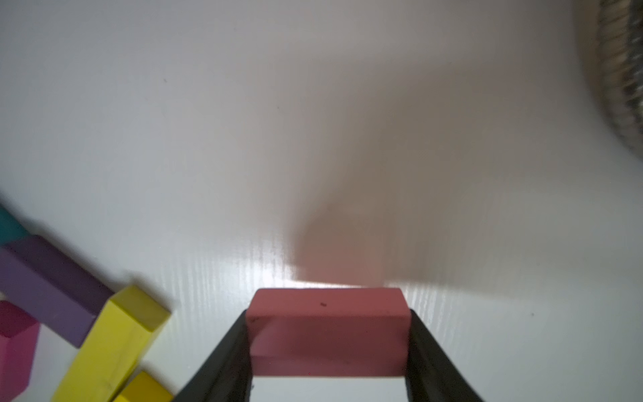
### what depth is the pink block at (322, 332) at
Reply in plain English.
The depth is 8.4 cm.

### how long is the pink block at (322, 332)
Reply in plain English.
Looks like 6.0 cm.

### distance from camera to the yellow block at (132, 317)? Reply in plain English.
That's 12.1 cm.

